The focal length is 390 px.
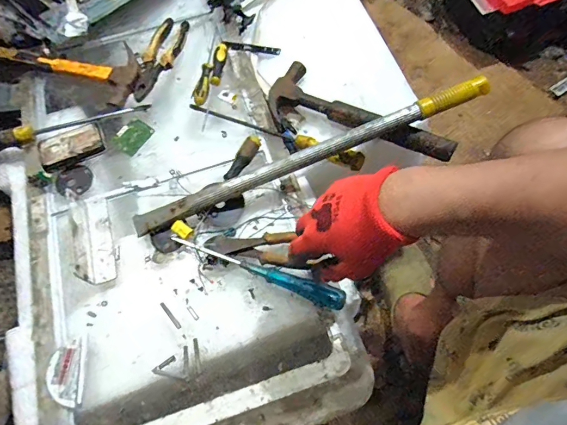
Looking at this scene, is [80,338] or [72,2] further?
[72,2]

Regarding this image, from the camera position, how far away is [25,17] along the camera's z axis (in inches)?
29.39

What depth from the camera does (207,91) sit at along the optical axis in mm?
655

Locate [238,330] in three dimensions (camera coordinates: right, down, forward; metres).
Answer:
(-0.059, 0.154, 0.508)

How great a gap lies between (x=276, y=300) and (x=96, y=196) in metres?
0.319

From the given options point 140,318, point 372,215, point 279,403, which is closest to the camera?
point 372,215

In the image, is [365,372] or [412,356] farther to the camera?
[412,356]

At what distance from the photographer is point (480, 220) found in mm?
307

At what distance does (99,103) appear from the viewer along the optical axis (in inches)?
26.42

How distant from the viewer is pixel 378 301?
79.4 cm

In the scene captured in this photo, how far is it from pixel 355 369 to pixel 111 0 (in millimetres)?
771

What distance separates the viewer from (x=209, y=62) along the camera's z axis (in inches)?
26.71

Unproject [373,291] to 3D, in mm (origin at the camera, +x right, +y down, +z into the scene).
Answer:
(187, 163, 812)

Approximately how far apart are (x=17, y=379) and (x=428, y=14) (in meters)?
1.300

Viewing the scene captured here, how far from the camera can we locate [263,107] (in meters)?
0.656

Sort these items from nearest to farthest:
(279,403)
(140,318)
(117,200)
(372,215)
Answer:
1. (372,215)
2. (279,403)
3. (140,318)
4. (117,200)

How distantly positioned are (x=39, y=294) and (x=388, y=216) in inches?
19.01

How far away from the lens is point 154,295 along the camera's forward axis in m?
0.532

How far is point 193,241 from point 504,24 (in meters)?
0.962

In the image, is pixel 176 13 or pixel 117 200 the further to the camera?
pixel 176 13

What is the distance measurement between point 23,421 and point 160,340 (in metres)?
0.198

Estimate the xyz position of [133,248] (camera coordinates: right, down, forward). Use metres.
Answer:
(-0.214, 0.051, 0.559)

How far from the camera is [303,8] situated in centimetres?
73.3
